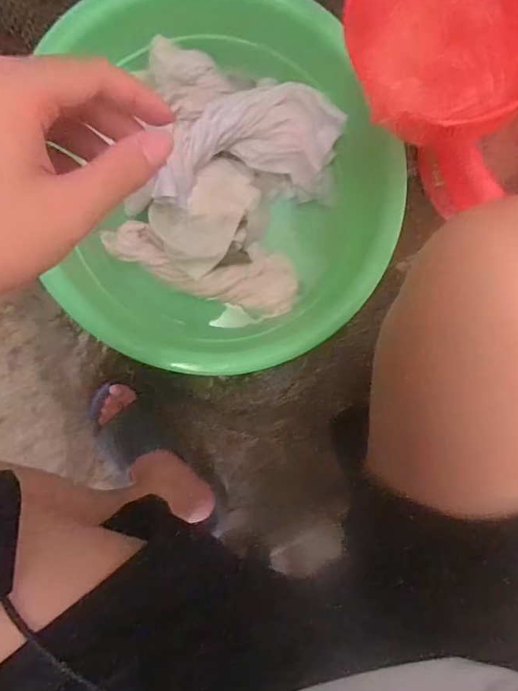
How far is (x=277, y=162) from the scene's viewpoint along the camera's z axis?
2.180 feet

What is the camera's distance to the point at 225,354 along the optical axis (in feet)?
2.015

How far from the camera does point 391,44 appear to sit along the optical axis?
1.312 feet

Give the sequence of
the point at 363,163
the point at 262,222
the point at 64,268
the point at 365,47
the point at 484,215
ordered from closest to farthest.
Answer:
the point at 484,215
the point at 365,47
the point at 64,268
the point at 363,163
the point at 262,222

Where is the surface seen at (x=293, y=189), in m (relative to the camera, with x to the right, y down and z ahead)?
(0.051, -0.216, 0.688)

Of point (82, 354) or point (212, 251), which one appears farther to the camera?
point (82, 354)

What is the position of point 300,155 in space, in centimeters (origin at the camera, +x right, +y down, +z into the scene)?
(5.8, -24.9, 65.2)

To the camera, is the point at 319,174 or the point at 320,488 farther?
the point at 320,488

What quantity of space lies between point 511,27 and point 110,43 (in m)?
0.437

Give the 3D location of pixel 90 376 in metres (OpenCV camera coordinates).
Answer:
(-0.253, 0.051, 0.746)

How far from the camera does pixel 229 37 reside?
0.640 meters

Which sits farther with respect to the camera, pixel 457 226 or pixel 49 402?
pixel 49 402

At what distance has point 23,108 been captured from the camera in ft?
0.674

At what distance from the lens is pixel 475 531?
15.27 inches

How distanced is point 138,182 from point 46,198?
0.046 metres

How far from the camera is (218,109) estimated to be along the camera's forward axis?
1.993ft

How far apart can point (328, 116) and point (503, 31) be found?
0.903 feet

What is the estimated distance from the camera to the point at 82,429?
2.425 ft

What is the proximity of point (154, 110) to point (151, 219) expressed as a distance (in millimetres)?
432

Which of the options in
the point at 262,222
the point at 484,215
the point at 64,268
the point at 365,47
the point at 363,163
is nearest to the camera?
the point at 484,215

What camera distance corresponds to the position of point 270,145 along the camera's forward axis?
0.649m

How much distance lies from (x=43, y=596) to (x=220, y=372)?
33.5 cm

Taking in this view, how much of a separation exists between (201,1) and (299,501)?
2.222 ft
